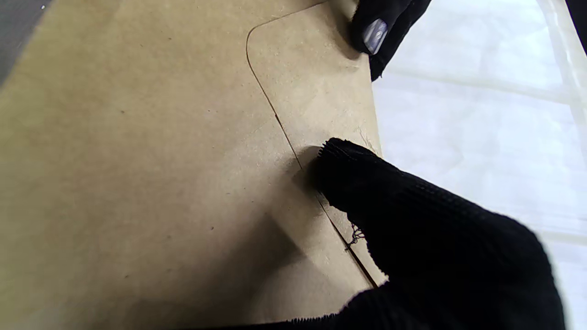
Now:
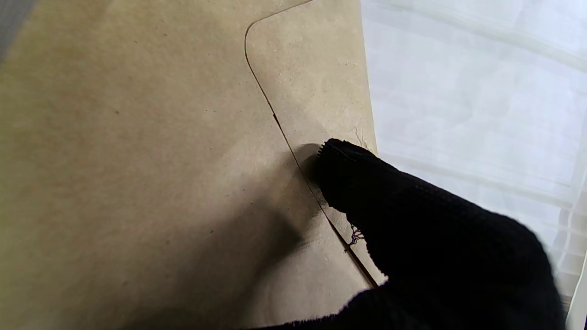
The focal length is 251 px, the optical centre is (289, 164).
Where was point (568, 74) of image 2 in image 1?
[548, 107]
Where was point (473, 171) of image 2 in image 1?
hidden
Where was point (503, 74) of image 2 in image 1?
[483, 114]
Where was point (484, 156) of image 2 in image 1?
[489, 200]
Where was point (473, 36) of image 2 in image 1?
[441, 84]
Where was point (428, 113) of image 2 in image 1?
[416, 161]
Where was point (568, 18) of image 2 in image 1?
[528, 58]
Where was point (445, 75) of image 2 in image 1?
[424, 122]
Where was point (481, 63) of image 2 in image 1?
[457, 106]
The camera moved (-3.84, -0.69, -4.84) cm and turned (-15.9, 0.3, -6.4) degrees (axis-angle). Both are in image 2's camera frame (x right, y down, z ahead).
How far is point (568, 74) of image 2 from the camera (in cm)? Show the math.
In image 1: (548, 107)
Lens distortion: too large to triangulate
Depth by eye ≈ 59.2 cm
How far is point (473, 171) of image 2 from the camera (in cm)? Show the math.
In image 1: hidden, so can't triangulate
Depth by eye ≈ 55.8 cm
